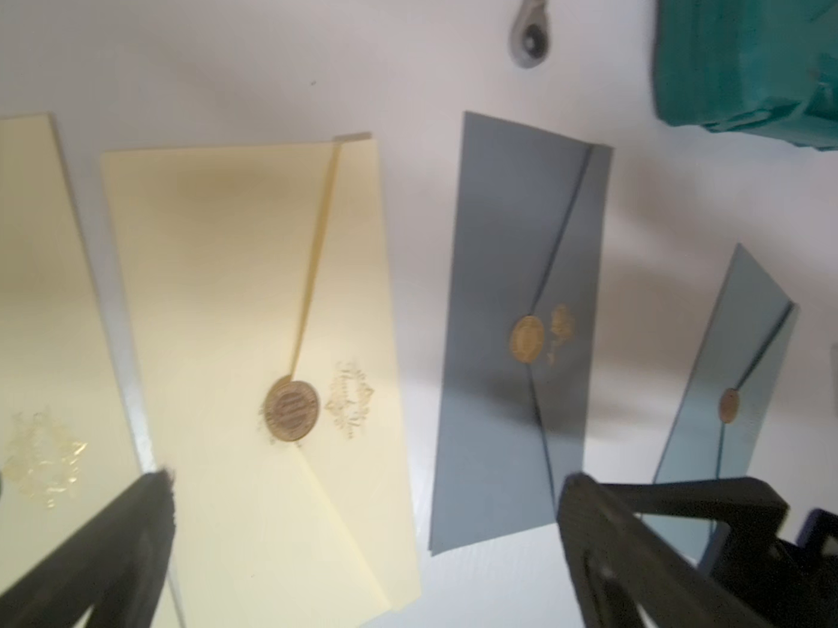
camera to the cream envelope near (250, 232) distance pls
16.9 centimeters

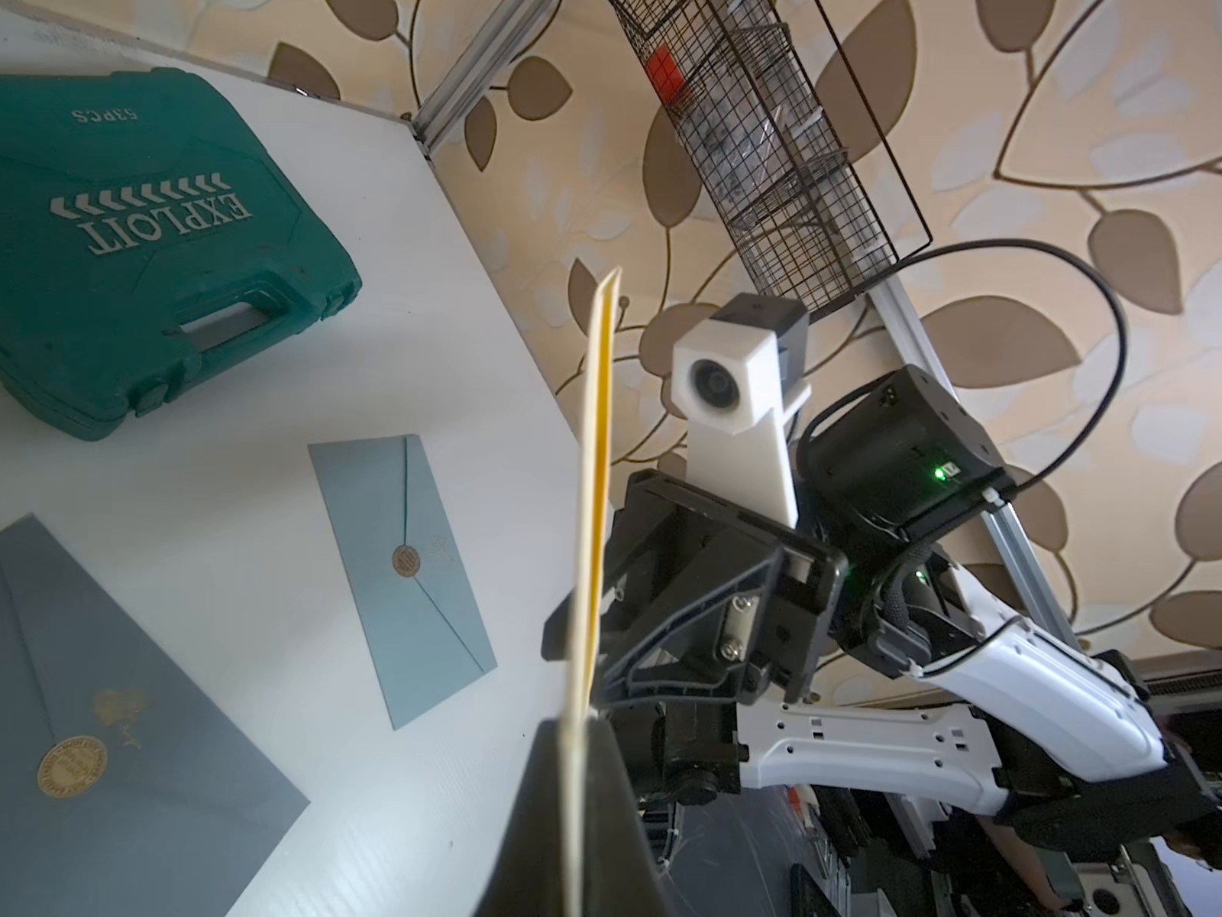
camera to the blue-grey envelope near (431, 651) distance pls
42.8 centimeters

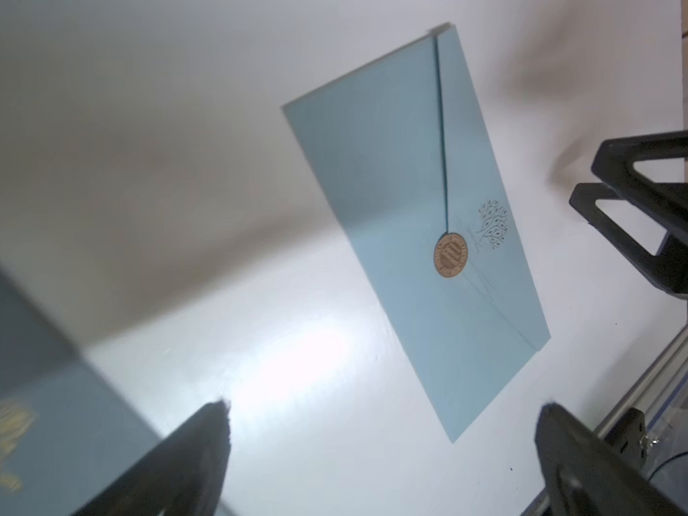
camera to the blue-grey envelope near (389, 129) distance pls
16.9 centimeters

